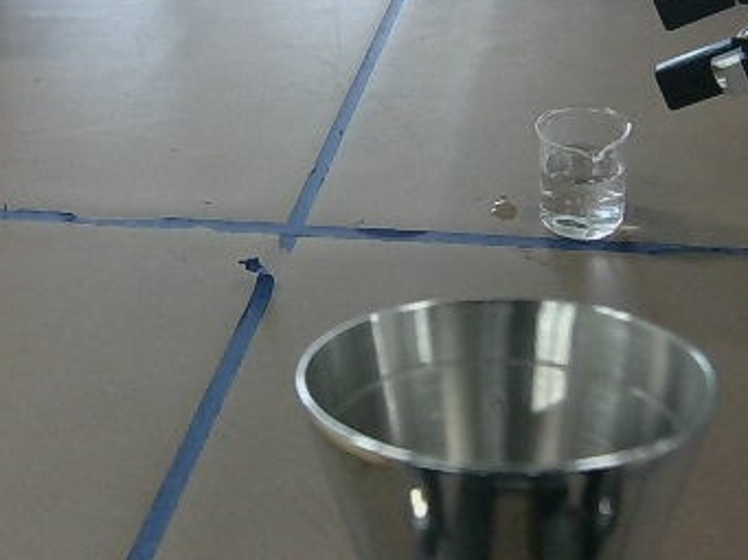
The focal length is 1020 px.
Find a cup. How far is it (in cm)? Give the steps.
Location: (571, 150)
Endpoints: (540, 173), (624, 173)
Apparent size = 624 - 540 = 84 px
Real size ≈ 4.4 cm
Distance from the camera = focal length · real size / apparent size = 1020 · 4.4 / 84 = 53.4 cm
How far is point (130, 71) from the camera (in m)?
0.762
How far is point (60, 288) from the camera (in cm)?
53.8
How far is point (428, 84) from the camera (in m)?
0.721
